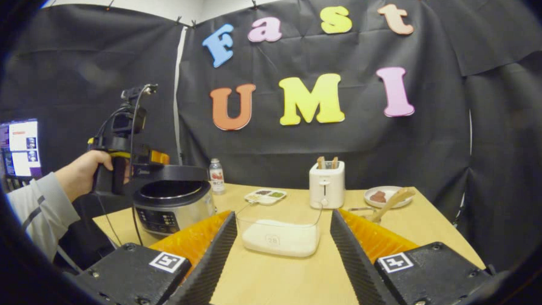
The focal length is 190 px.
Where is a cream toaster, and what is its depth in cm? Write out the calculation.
Position in the image: (327, 185)
Edges: (309, 183), (345, 183)
Size in pixels = 345 - 309 = 36 px
Actual size ≈ 13.5 cm
Distance = focal length × actual size / size in pixels = 190 × 13.5 / 36 = 71.2 cm
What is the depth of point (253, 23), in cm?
114.6
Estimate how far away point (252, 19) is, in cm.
115.5
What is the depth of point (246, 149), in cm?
114.7
